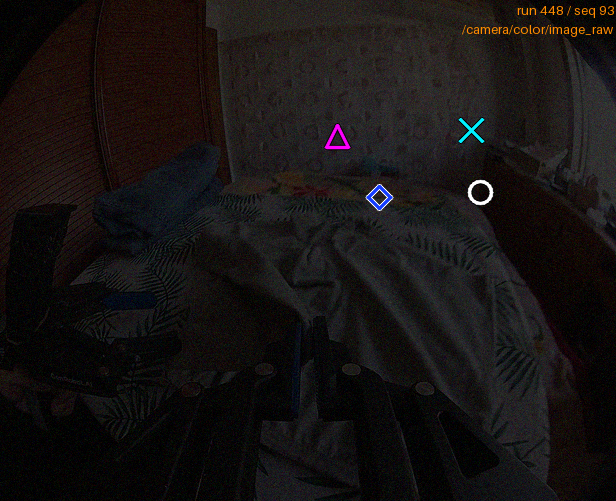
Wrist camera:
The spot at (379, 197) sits 1.125 metres from the camera.
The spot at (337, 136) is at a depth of 2.013 metres.
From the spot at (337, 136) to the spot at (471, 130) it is 1.271 metres.
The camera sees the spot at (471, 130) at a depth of 1.601 metres.
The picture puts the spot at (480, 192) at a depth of 1.825 metres.
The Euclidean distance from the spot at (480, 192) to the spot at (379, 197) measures 1.529 metres.
